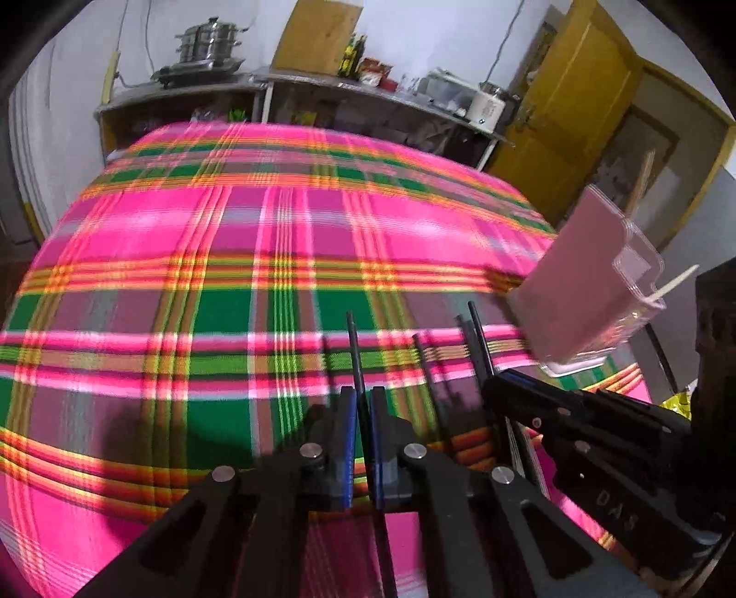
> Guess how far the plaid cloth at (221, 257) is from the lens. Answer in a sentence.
The camera is 18.1 cm from the plaid cloth at (221, 257).
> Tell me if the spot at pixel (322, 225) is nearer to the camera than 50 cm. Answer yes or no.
yes
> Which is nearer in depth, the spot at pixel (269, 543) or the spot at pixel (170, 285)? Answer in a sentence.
The nearer one is the spot at pixel (269, 543).
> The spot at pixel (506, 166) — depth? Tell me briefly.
Estimated at 123.1 cm.
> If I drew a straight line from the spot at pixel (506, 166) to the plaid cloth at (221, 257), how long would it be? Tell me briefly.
Roughly 158.2 cm.
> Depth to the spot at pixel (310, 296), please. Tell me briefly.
About 18.5 cm.
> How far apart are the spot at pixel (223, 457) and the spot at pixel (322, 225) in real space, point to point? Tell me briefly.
roughly 19.3 cm
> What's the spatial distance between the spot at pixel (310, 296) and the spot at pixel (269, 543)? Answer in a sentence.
My estimate is 15.6 cm.
